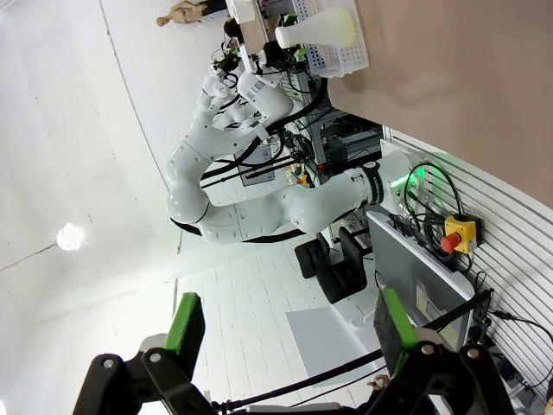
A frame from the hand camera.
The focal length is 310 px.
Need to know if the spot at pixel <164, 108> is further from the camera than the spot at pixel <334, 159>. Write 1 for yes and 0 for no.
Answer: 1
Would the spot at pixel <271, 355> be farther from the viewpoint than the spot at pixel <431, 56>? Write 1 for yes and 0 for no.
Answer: 1
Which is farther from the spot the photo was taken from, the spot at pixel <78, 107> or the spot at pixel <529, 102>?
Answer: the spot at pixel <78, 107>
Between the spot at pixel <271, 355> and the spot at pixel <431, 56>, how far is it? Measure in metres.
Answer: about 2.48 m
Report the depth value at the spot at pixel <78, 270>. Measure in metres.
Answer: about 4.40 m
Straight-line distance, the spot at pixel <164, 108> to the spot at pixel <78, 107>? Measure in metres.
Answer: about 1.41 m
